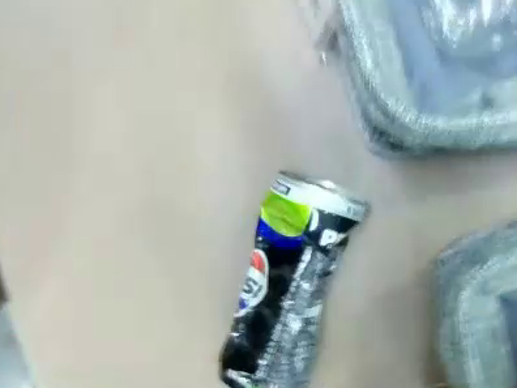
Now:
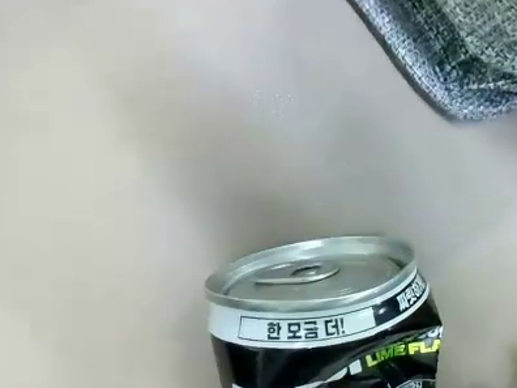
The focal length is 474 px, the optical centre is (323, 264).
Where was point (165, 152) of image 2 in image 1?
[233, 123]
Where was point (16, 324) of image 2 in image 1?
[128, 176]
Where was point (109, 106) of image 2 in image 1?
[216, 92]
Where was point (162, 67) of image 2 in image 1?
[246, 83]
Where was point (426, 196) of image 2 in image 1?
[344, 188]
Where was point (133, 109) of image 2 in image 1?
[227, 98]
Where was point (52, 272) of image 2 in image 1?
[159, 157]
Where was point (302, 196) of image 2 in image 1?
[286, 166]
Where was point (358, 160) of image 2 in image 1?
[317, 158]
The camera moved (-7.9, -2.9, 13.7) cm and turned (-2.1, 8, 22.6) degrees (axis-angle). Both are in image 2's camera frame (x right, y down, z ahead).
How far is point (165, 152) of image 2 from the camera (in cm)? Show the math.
Match in image 1: (233, 123)
Lens distortion: too large to triangulate
Estimated depth ≈ 13.8 cm
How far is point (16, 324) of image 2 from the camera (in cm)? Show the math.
Match in image 1: (128, 176)
Lens distortion: too large to triangulate
Estimated depth ≈ 14.8 cm
